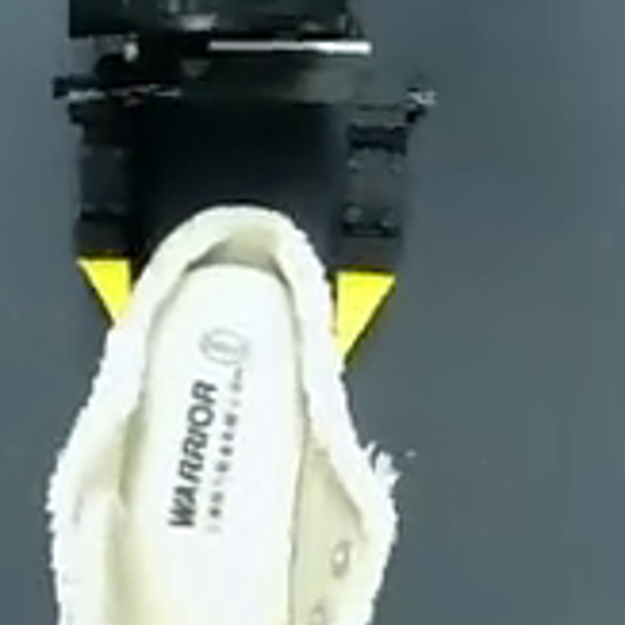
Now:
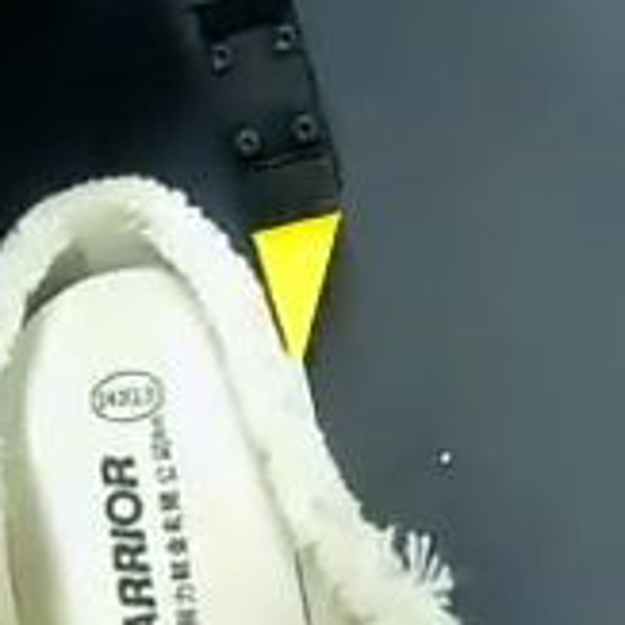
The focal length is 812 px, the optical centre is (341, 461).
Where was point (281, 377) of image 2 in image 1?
[331, 367]
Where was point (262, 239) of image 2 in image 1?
[342, 277]
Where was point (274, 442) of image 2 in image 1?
[316, 405]
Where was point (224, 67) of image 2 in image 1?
[354, 166]
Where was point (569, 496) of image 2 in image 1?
[489, 504]
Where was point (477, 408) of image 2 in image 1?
[446, 429]
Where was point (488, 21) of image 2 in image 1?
[537, 179]
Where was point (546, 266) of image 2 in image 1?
[520, 353]
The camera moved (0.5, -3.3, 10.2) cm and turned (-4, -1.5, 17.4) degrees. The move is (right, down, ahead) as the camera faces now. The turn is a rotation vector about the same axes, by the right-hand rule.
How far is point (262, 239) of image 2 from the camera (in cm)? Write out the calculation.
Same point in image 1: (342, 277)
Lens distortion: too large to triangulate
Estimated depth ≈ 16.8 cm
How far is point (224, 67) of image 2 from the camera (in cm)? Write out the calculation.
Same point in image 1: (354, 166)
Lens distortion: too large to triangulate
Estimated depth ≈ 15.0 cm
